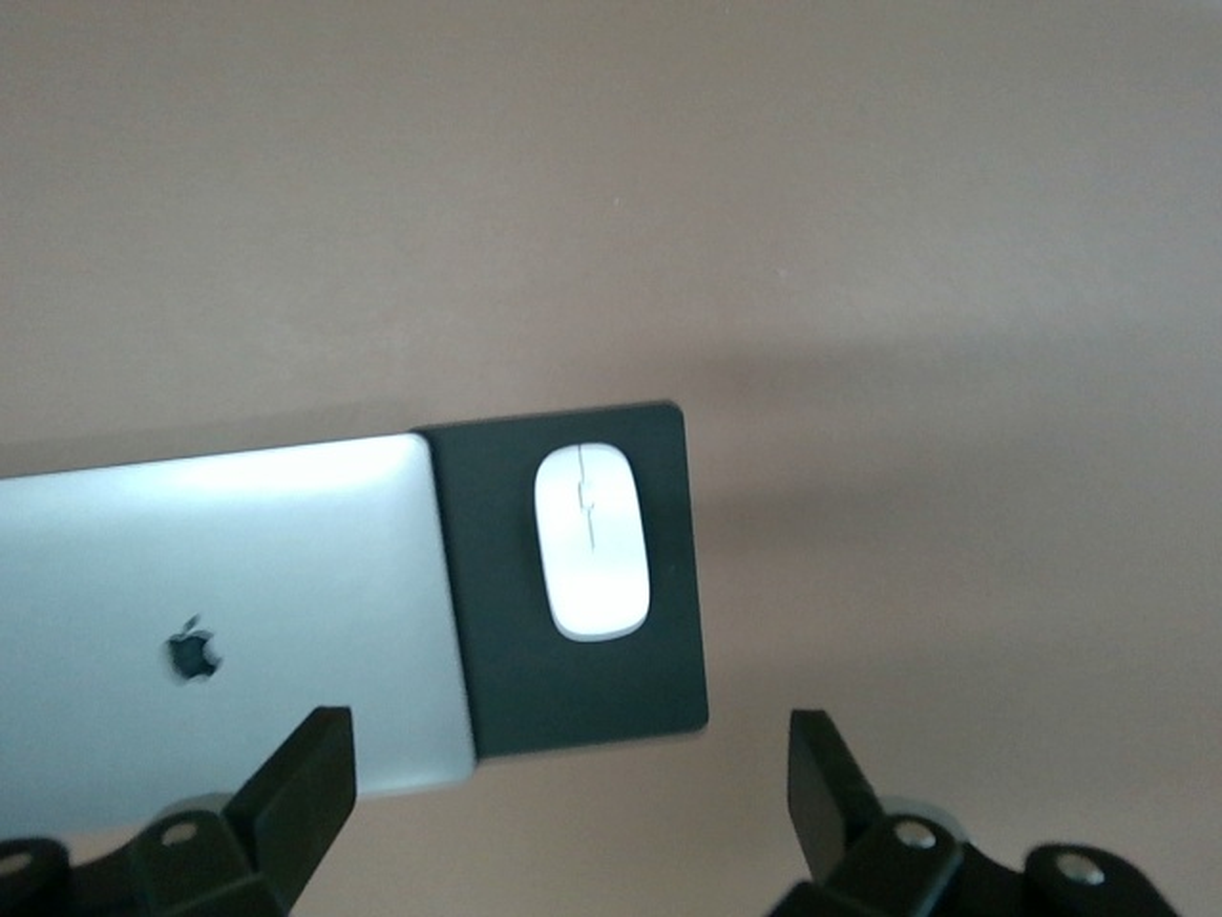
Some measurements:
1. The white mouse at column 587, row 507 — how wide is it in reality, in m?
Looks like 0.058 m.
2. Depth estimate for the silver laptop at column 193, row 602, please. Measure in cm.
The camera is 41.4 cm from the silver laptop at column 193, row 602.
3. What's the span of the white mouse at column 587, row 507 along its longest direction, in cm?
I'd guess 11.6 cm.
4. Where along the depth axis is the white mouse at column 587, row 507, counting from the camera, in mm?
Looks like 422 mm.
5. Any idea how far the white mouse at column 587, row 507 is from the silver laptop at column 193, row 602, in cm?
About 22.8 cm, straight-line.
